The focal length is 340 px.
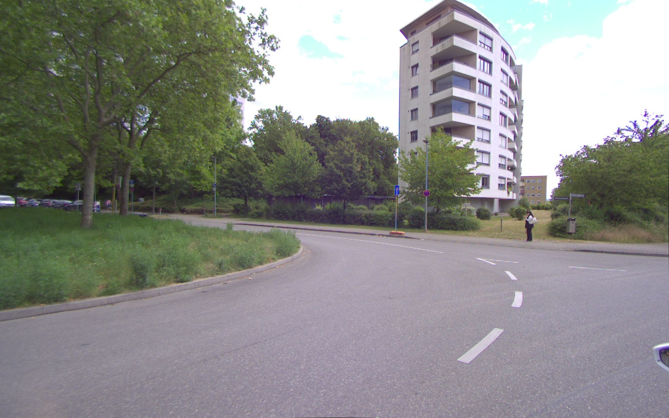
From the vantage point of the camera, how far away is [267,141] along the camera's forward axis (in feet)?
178

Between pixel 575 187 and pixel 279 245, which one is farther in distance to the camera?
pixel 575 187

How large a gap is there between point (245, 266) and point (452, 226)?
18796 mm

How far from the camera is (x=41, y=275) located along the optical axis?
495 centimetres

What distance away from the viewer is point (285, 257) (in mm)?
10099

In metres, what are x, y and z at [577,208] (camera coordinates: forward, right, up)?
(23.18, 16.26, 0.17)

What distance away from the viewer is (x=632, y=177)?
73.2ft

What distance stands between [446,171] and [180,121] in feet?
61.7

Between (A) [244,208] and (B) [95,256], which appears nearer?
(B) [95,256]

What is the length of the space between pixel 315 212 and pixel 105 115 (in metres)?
18.7

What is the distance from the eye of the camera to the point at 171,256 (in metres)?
7.06

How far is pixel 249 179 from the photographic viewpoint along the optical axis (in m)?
37.5

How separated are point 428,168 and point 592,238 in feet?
34.9

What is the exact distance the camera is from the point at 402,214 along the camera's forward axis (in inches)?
1088

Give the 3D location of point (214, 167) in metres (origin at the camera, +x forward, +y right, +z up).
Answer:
(46.28, -16.60, 5.75)

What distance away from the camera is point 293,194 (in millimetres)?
33274

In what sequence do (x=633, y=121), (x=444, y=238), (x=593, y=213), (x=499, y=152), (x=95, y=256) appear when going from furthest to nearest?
(x=499, y=152) > (x=633, y=121) > (x=593, y=213) > (x=444, y=238) > (x=95, y=256)

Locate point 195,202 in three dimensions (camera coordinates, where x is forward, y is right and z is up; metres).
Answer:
(43.03, -17.76, 1.08)

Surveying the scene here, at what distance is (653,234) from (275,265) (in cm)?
2779

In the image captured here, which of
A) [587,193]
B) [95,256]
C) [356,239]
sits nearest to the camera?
[95,256]

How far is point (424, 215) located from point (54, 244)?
69.6 feet

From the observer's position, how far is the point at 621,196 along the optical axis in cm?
2224

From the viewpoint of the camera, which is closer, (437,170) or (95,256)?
(95,256)
